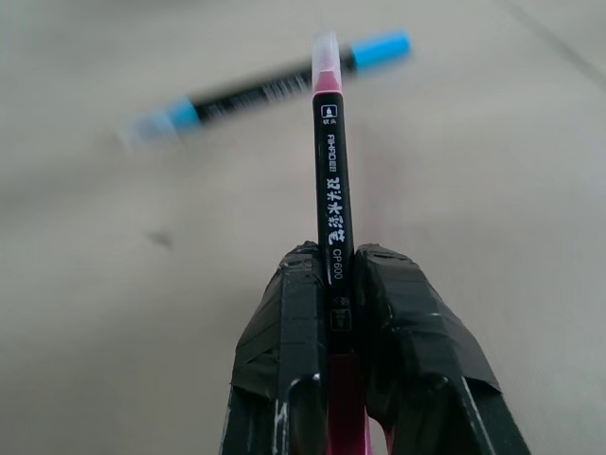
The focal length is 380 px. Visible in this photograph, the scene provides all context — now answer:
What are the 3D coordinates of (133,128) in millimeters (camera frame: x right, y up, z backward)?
(-74, 45, -165)

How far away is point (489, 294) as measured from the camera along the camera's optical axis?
0.362 feet

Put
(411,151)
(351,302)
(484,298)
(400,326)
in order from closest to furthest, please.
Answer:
(400,326)
(351,302)
(484,298)
(411,151)

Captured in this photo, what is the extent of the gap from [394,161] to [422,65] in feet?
0.21

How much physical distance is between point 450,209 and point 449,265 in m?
0.02

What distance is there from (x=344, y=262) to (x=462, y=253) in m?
0.05

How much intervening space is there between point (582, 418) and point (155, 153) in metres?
0.17

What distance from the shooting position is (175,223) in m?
0.14

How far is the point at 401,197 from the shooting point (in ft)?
0.43

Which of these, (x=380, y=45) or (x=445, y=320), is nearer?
(x=445, y=320)

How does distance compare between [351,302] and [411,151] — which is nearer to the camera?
[351,302]

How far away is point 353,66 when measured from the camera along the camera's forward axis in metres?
0.17

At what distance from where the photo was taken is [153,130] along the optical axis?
16.3cm

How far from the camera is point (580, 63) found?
16.6cm

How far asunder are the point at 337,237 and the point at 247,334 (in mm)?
35

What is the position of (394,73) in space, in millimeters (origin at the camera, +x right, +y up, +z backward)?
(44, 71, -169)

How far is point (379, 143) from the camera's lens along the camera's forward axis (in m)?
0.14

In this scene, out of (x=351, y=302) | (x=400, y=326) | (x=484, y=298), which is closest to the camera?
(x=400, y=326)

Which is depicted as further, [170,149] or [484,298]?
[170,149]

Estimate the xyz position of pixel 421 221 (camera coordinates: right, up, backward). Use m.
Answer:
(0.042, 0.002, -0.125)

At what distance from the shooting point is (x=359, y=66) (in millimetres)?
172

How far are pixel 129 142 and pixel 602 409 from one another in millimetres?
184

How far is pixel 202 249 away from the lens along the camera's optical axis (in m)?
0.13
